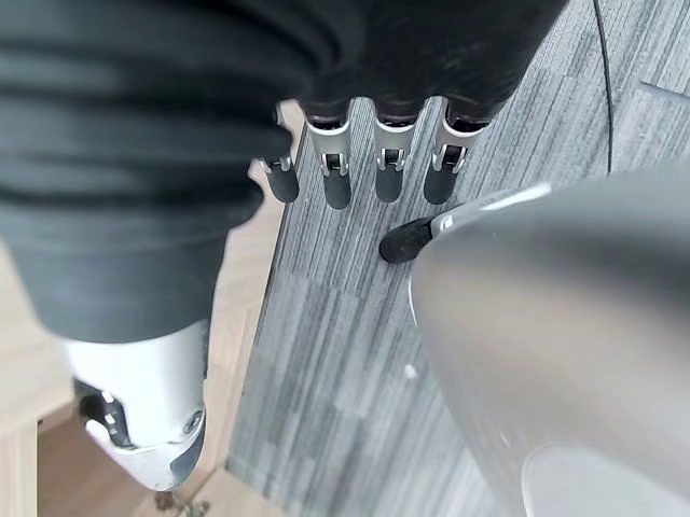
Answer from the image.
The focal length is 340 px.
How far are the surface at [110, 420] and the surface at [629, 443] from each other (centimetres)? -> Roughly 13.2 cm.
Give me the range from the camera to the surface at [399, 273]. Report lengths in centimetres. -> I'd say 63.6 cm.
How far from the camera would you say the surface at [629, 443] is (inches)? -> The camera is 3.6 in from the surface at [629, 443].
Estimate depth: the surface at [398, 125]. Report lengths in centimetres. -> The surface at [398, 125] sits about 13.0 cm away.
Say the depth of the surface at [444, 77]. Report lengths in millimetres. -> I'd say 76 mm.
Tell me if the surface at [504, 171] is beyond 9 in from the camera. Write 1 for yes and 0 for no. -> 1
